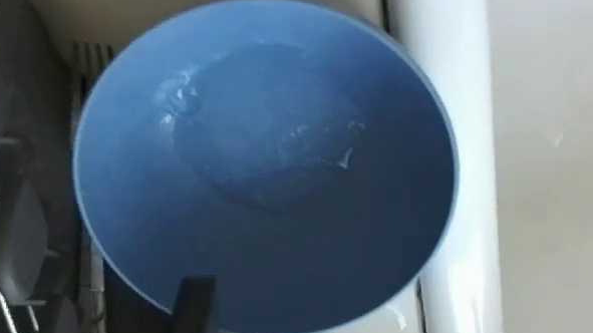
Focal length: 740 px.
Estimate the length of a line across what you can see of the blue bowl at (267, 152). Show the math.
Actual size: about 16.7 cm
Edges: (87, 104), (446, 227)
Apparent size = sqrt((446 - 87)^2 + (227 - 104)^2) = 379 px
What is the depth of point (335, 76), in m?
0.361
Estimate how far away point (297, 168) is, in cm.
39.2
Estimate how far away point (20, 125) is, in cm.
31.3
